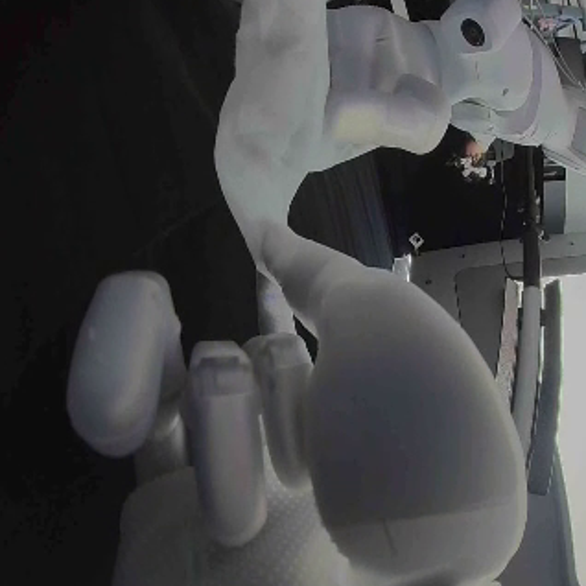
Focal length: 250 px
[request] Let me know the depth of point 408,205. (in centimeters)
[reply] Its depth is about 268.3 centimeters.
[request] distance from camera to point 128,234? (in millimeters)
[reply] Close to 521 millimeters.
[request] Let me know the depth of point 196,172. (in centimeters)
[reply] The depth is 68.7 centimeters.
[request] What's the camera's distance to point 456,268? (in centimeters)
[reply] The depth is 233.1 centimeters.
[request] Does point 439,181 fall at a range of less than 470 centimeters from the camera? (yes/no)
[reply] Yes
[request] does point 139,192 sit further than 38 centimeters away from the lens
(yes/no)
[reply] Yes
